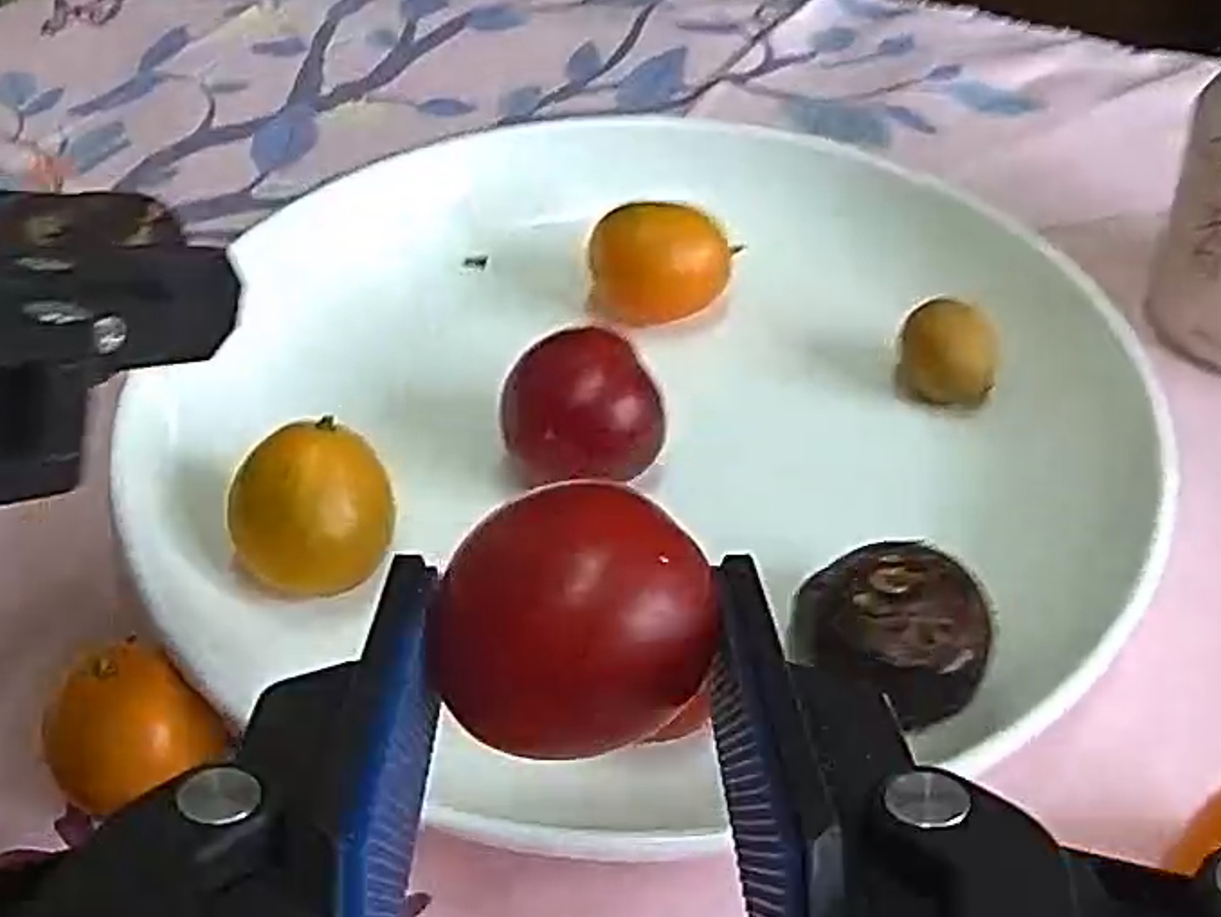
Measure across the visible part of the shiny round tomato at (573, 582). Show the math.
Physical span ≈ 3.0 cm
Edge pixels: (573, 481), (573, 757)
Apparent span = 757 - 481 = 276 px
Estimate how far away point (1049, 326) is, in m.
0.286
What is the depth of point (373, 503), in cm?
23.4
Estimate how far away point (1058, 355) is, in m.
0.278
